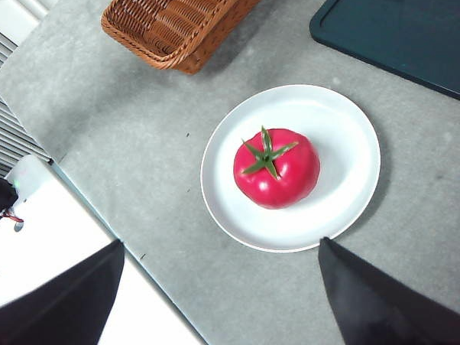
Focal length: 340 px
What planar move lines the claw up with the black tray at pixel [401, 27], no forward motion? Answer in centimetres. Answer in JSON. Count right and up as positive.
Answer:
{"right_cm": 19.4, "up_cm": 7.6}
Which is nearer the gripper: the glossy red tomato, or the white plate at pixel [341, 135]? Answer in JSON.
Answer:
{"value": "glossy red tomato"}
In the direction the fingers point, how far is the black tray ahead of the jaws? Answer in centimetres. Answer in JSON.
Answer:
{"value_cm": 29.9}
